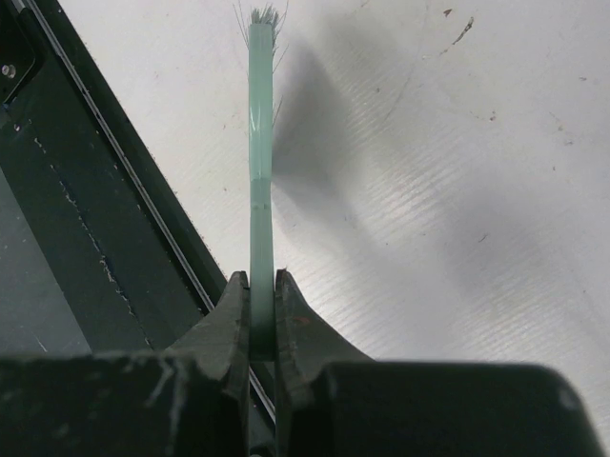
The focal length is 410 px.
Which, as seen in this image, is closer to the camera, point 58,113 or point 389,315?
point 389,315

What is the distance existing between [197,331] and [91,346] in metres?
0.348

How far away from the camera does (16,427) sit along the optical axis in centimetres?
2.9

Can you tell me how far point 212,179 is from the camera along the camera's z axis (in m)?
0.324

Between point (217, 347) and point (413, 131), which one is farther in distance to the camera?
point (413, 131)

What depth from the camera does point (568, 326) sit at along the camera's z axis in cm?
24.9

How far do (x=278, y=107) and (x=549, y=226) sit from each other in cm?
19.1

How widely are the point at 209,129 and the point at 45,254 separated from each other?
0.728 feet

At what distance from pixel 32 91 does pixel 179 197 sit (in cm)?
21.1

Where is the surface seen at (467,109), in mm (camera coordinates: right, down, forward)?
(99, -73, 263)

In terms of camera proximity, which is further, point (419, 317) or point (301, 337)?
point (419, 317)

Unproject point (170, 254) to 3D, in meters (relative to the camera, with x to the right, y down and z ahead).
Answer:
(-0.117, 0.023, 0.345)

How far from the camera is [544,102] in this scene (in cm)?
25.0

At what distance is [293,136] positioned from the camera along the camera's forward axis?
30.1 cm

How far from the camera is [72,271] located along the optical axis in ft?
1.238

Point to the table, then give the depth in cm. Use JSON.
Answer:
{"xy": [483, 238], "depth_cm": 26.2}

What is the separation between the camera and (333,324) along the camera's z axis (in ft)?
0.967

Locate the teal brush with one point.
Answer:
[260,143]

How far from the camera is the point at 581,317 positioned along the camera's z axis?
24.7cm
